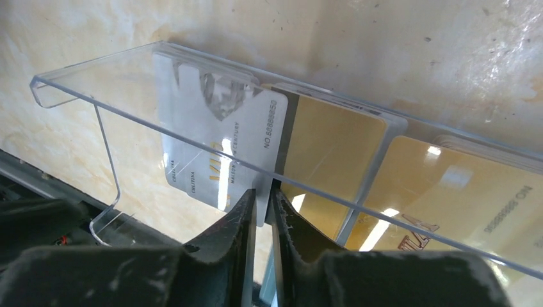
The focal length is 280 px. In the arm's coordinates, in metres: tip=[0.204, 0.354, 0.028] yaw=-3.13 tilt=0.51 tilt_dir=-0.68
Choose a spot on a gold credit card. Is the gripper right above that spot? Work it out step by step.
Gold credit card: at (457, 194)
Going straight down, the gripper lands at: (274, 178)
Error right in the picture ≈ 0.083 m
Error up in the picture ≈ 0.028 m (as if seen from straight overhead; perspective puts the point's pixel below the landing spot)
Picture right, in the arm's axes = (cos(yaw), sin(yaw)) = (cos(-3.13), sin(-3.13)) = (-1.000, -0.012)
Picture up, in the arm's axes = (-sin(yaw), cos(yaw)) = (0.012, -1.000)
Move = error right * picture right + error up * picture up = 0.083 * (-1.000, -0.012) + 0.028 * (0.012, -1.000) = (-0.083, -0.029) m
Target = tip + move = (0.204, 0.354) + (-0.083, -0.029) = (0.121, 0.325) m
Distance to move = sqrt((-0.083)^2 + (-0.029)^2) = 0.088 m
Lined up (within 0.02 m)? 0.088 >= 0.02, so no
